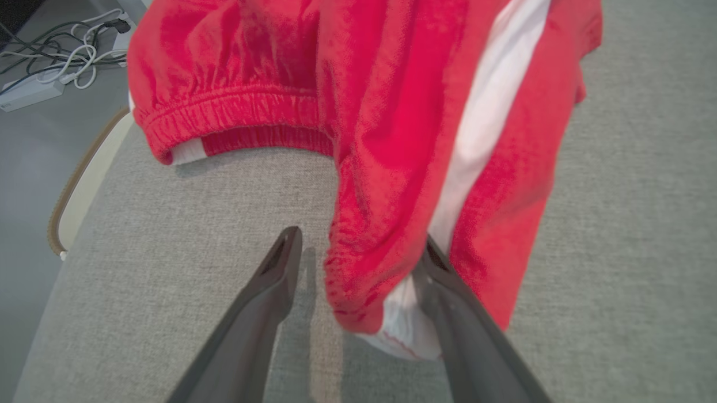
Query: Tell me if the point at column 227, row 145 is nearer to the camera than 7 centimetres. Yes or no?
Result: No.
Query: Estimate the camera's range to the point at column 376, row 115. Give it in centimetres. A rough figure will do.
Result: 9
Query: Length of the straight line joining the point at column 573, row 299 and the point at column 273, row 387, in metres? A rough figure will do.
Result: 0.12
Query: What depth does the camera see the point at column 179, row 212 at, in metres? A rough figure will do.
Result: 0.15
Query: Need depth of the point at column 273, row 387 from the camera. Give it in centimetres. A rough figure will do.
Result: 11
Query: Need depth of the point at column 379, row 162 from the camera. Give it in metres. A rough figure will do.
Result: 0.09
